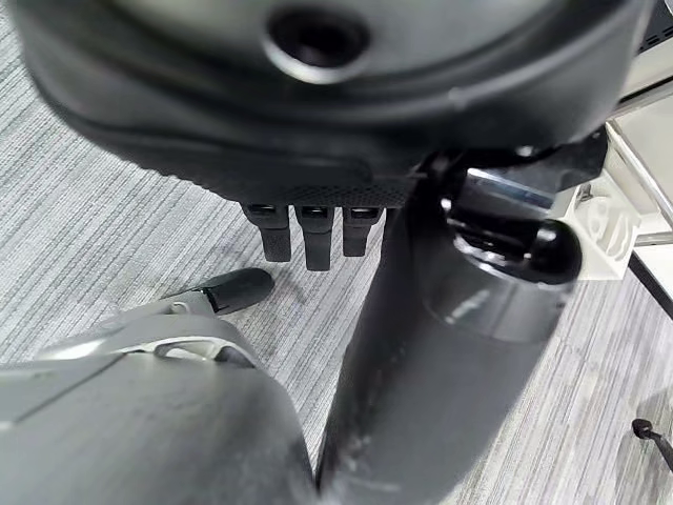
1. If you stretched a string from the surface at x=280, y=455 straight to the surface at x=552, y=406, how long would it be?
997mm
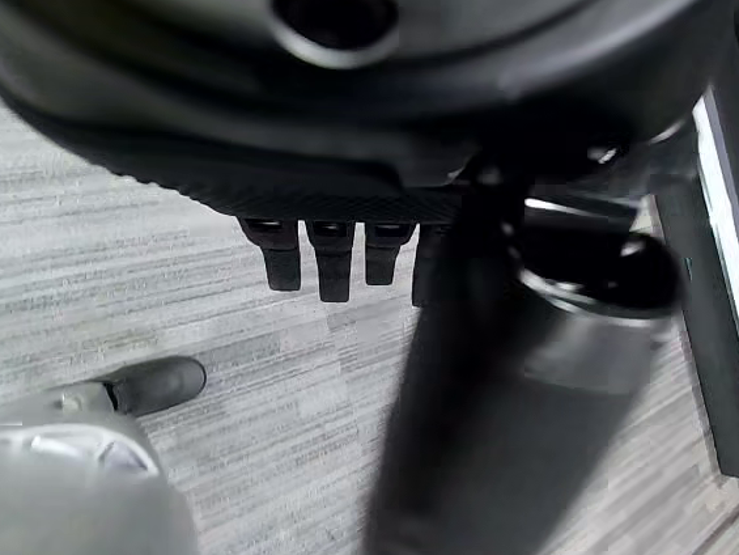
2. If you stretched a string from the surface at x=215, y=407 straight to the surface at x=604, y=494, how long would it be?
861mm
